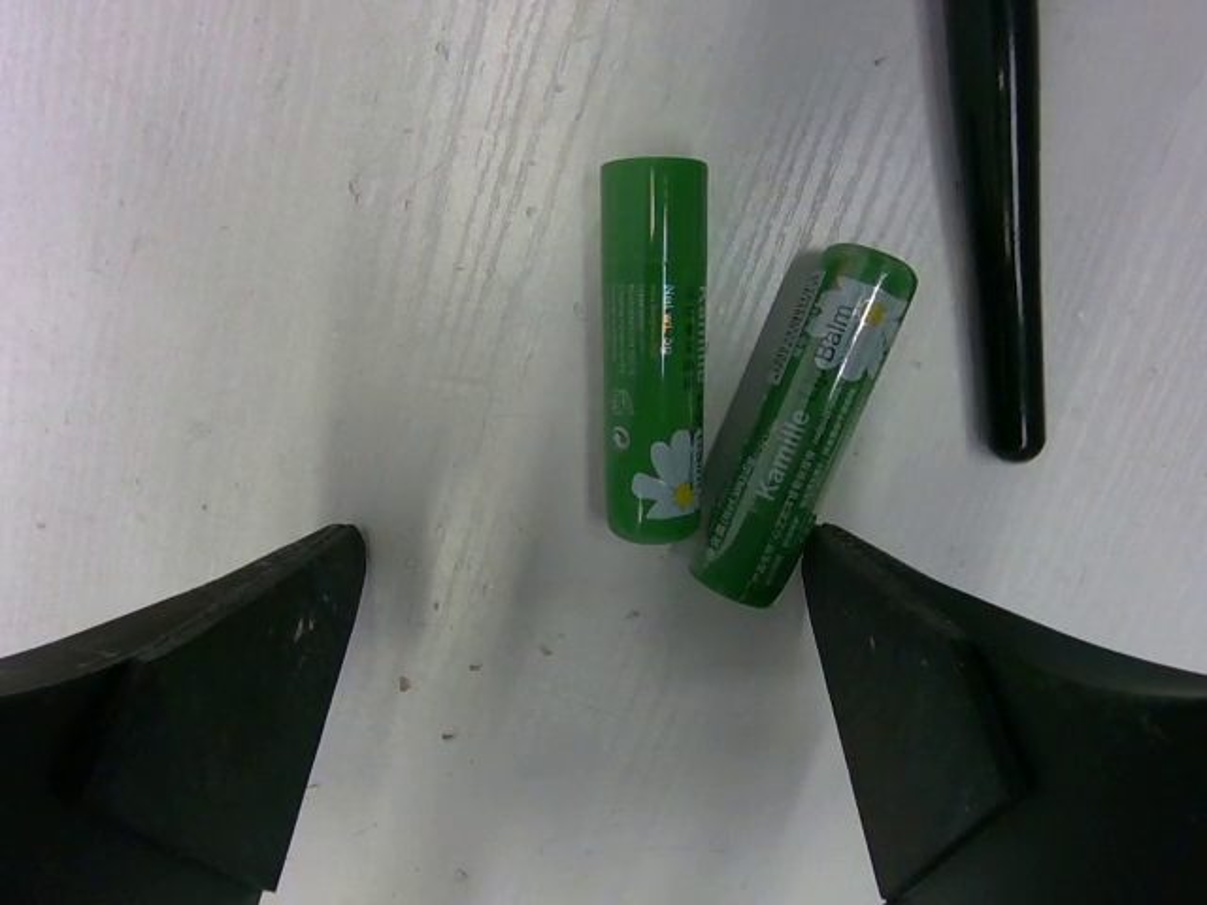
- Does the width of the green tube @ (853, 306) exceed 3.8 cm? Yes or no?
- No
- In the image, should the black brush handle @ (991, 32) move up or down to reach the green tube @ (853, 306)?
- Down
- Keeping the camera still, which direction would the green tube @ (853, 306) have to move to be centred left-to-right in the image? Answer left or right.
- Left
